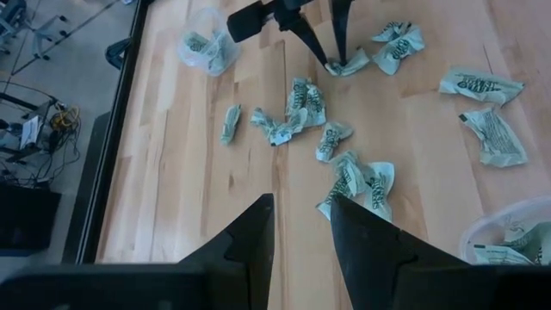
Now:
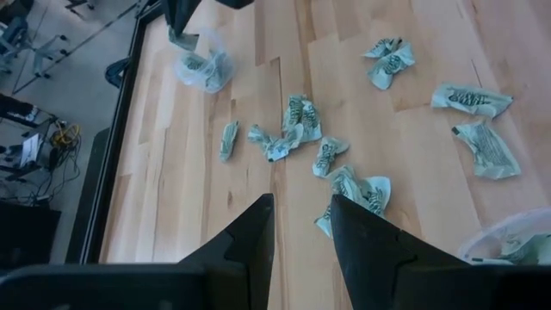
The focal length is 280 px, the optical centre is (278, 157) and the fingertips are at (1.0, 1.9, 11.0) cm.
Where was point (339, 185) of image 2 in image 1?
[342, 170]
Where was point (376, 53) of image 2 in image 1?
[384, 37]
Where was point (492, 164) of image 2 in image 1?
[499, 152]
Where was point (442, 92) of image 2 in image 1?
[450, 78]
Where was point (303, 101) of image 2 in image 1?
[308, 85]
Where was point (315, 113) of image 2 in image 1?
[320, 97]
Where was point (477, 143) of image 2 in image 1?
[484, 130]
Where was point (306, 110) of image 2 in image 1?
[311, 94]
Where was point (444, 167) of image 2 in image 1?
[450, 154]
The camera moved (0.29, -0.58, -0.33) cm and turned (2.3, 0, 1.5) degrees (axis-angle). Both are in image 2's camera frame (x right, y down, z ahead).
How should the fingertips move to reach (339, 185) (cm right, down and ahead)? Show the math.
Match in image 1: (342, 170)
Lens distortion: small
With the camera's turn undone = (342, 170) rotated by (-2.3, 0, -1.5) degrees = (343, 180)
Disparity in y = 180 - 185 = -5 px, too small to triangulate
Depth by eye ~ 28.6 cm
Right of the camera = (x - centre x) * depth / focal length = (339 - 278) * 28.6 / 280 = 6.2 cm
Down from the camera = (y - centre y) * depth / focal length = (185 - 157) * 28.6 / 280 = 2.9 cm
From the fingertips = (right, down, depth) - fingertips = (6.2, 2.9, 28.6) - (1.0, 1.9, 11.0) = (5.2, 1.0, 17.6) cm
Would closing now pinch that exact spot? no
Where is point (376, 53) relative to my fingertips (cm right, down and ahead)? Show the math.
Match in image 1: (384, 37)
Lens distortion: small
With the camera's turn undone = (384, 37) rotated by (-2.3, 0, -1.5) degrees = (379, 47)
Disparity in y = 47 - 53 = -6 px, too small to triangulate
Depth by eye ~ 31.3 cm
Right of the camera ~ 11.1 cm
Down from the camera ~ -11.7 cm
From the fingertips = (right, down, depth) - fingertips = (11.1, -11.7, 31.3) - (1.0, 1.9, 11.0) = (10.1, -13.6, 20.3) cm
Would closing now pinch that exact spot? no
